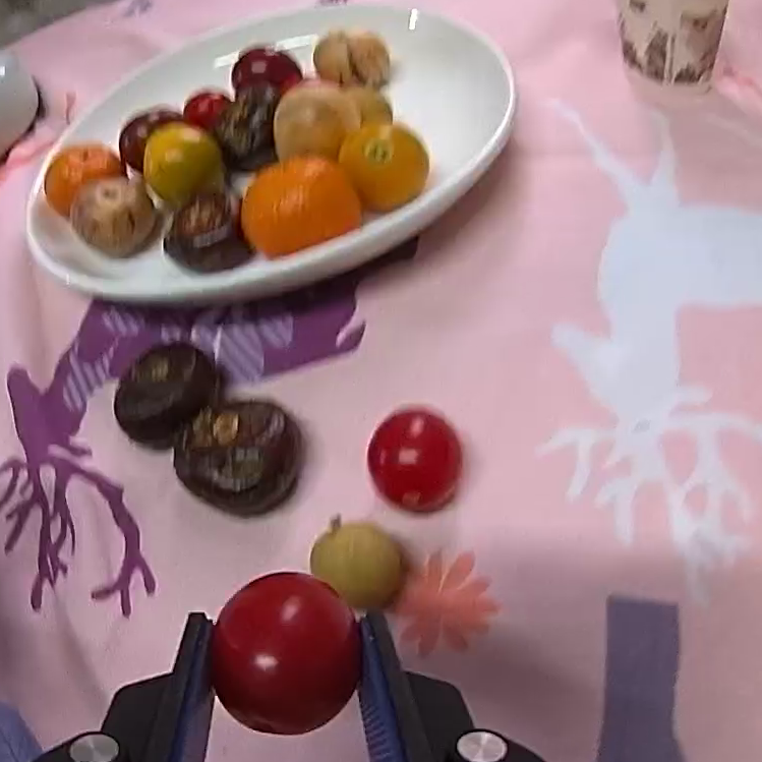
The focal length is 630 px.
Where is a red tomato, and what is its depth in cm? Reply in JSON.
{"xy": [284, 655], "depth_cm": 10.4}
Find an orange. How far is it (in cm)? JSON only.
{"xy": [300, 200], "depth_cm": 21.7}
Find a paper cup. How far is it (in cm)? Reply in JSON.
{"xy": [662, 21], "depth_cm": 20.3}
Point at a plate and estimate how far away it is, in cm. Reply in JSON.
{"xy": [453, 91], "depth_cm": 27.2}
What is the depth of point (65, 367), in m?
0.274
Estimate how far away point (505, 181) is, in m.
0.247
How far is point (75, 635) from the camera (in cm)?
21.2
